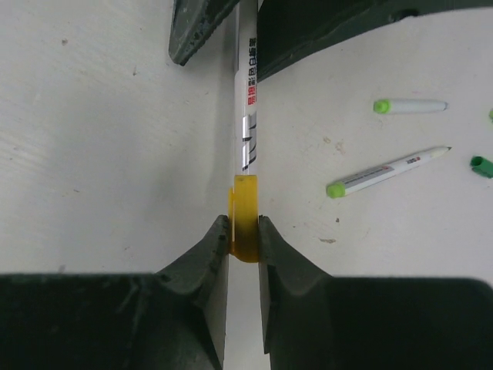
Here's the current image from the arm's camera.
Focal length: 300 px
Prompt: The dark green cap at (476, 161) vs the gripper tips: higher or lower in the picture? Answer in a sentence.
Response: In the picture, the dark green cap at (476, 161) appears higher than the gripper tips.

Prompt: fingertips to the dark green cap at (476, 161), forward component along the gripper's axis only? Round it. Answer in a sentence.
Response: The along-axis distance from the fingertips to the dark green cap at (476, 161) works out to 5 inches.

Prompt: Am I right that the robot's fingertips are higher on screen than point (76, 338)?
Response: Yes.

